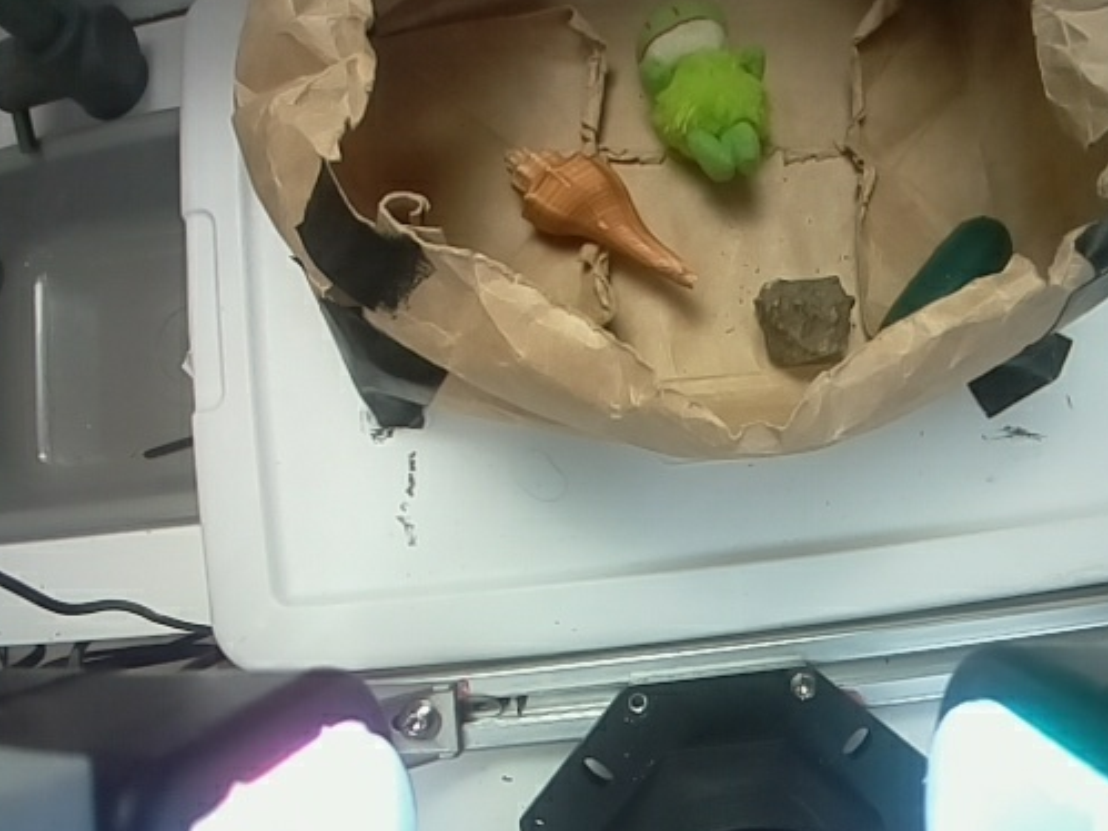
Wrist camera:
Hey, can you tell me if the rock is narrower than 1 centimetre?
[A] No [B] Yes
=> [A]
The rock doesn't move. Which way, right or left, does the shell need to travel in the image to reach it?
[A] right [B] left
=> [A]
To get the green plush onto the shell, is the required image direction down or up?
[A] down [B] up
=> [A]
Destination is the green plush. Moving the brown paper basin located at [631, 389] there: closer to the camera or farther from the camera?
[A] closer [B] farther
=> [B]
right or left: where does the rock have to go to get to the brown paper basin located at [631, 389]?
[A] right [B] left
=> [B]
